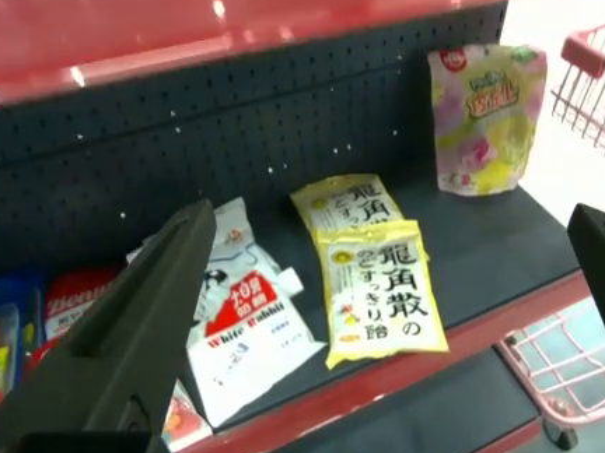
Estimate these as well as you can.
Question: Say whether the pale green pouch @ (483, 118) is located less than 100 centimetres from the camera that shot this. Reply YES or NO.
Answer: YES

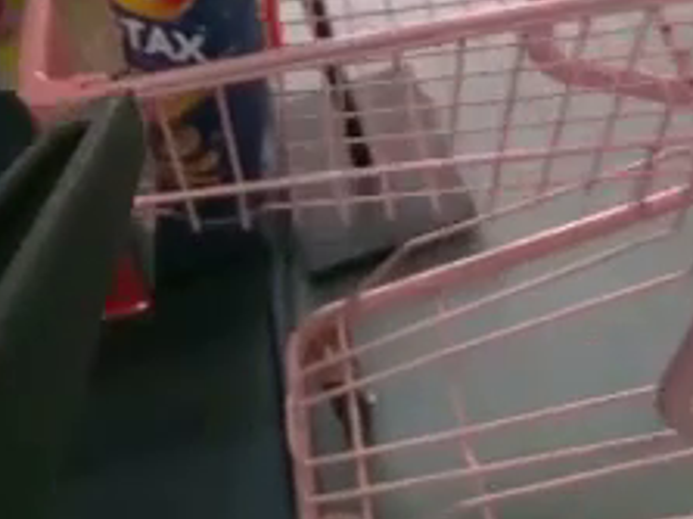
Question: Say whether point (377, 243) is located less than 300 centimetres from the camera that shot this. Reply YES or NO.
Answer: YES

